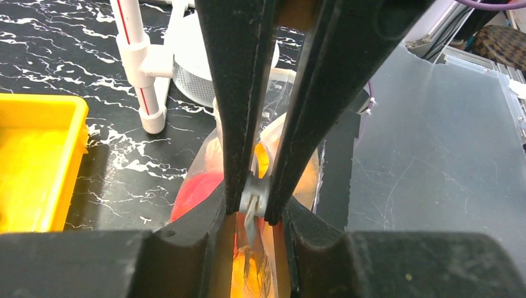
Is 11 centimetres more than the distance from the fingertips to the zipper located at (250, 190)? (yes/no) Yes
